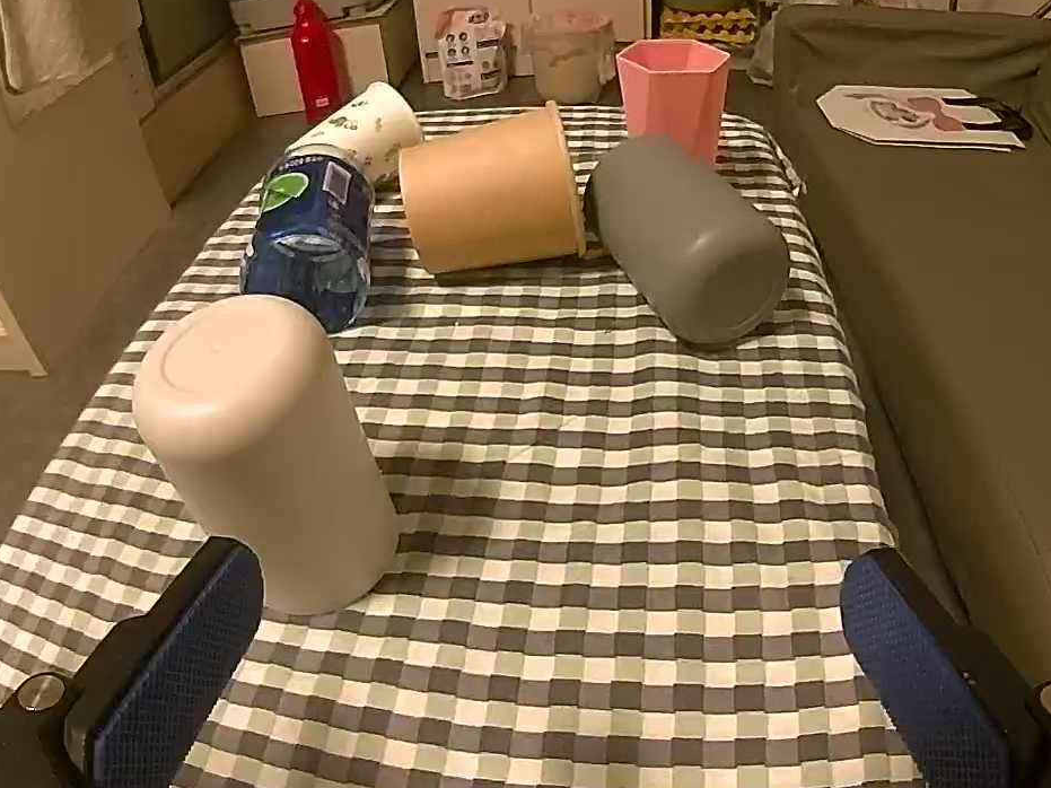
Question: Scanning the image like a line of English text, which would you come to first, the pink cup seen at (671, 84) or the tan paper cup seen at (489, 195)?
A: the tan paper cup
B: the pink cup
Answer: A

Question: To grab the tan paper cup seen at (489, 195) from the side while staying clear of the pink cup seen at (671, 84), approach from its left or right side, camera's view?
A: left
B: right
Answer: A

